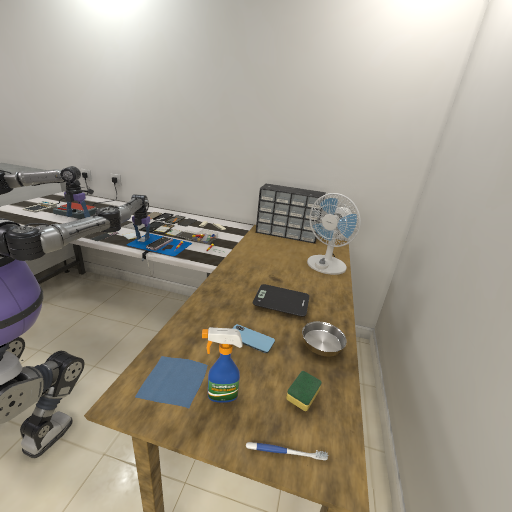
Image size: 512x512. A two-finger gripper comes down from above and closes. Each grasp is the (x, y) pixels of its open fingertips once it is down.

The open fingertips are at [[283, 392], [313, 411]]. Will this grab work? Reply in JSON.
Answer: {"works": true}

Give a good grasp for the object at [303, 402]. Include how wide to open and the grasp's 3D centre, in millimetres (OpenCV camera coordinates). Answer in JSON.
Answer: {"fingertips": [[290, 383], [317, 401]], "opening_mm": 86, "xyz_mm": [135, 383, 800]}

